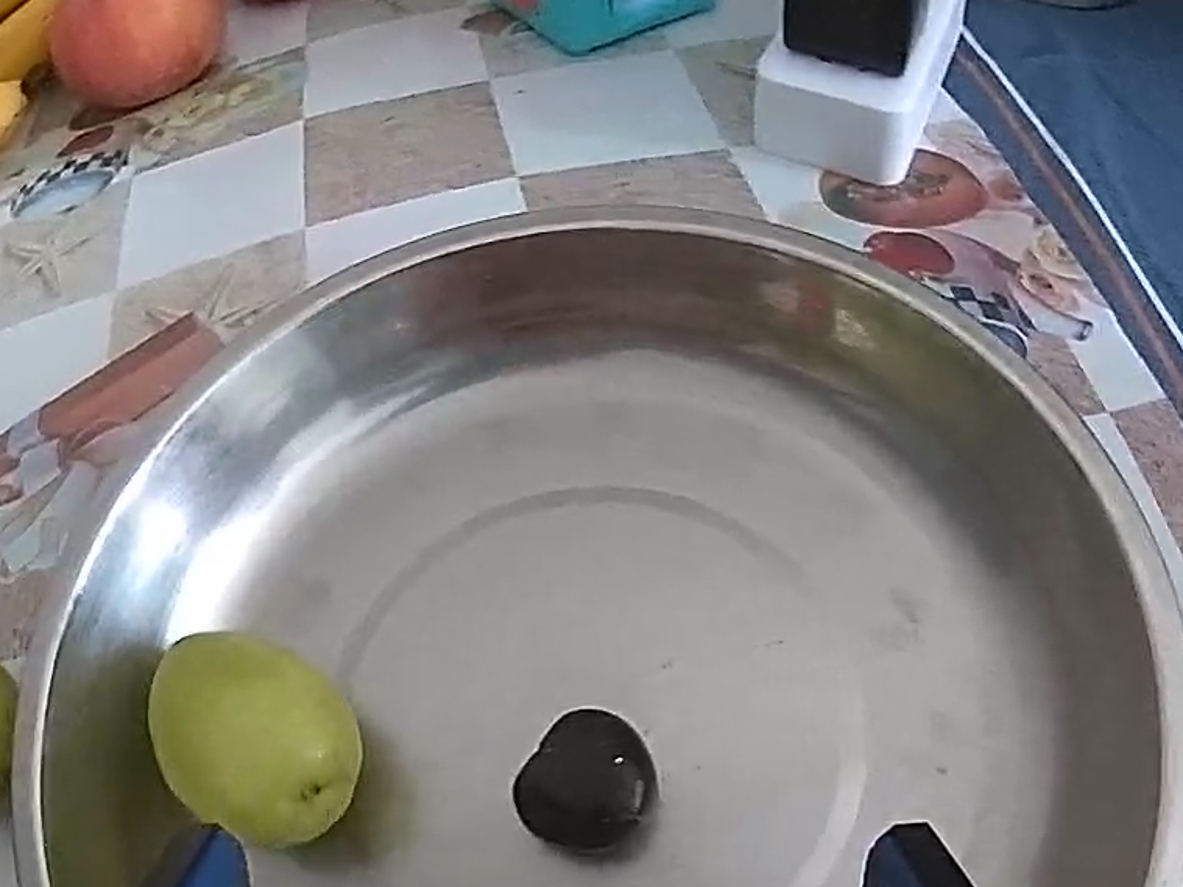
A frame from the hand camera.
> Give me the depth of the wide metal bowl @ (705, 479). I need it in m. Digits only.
0.215
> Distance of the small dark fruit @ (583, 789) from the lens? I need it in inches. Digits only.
6.6
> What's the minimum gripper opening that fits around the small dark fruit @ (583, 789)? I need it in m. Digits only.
0.023
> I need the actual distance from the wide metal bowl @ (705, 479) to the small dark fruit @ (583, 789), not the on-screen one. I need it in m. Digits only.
0.082
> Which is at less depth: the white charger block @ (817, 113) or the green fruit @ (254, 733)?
green fruit
